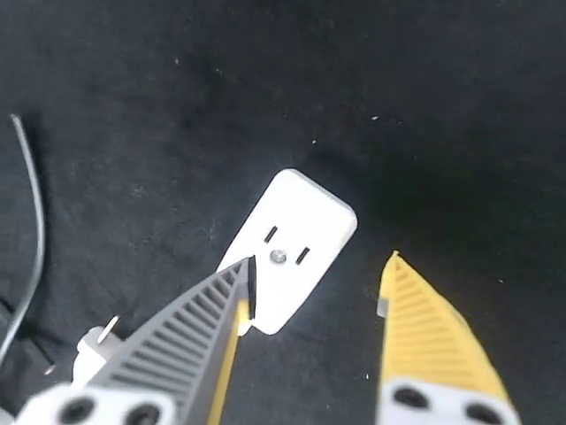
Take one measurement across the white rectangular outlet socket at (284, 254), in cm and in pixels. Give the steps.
Actual span ≈ 3.0 cm
Edges: (242, 226), (320, 278)
Apparent span = √((320 − 242)² + (278 − 226)²) = 94 px
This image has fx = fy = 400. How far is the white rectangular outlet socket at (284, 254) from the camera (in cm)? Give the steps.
Distance = focal length × actual span ÷ apparent span = 400 × 3.0 ÷ 94 = 12.8 cm
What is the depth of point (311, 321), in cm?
15.3
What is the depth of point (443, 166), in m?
0.135
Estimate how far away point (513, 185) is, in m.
0.132
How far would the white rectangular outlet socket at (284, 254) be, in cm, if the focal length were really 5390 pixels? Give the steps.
Distance = focal length × actual span ÷ apparent span = 5390 × 3.0 ÷ 94 = 172.0 cm
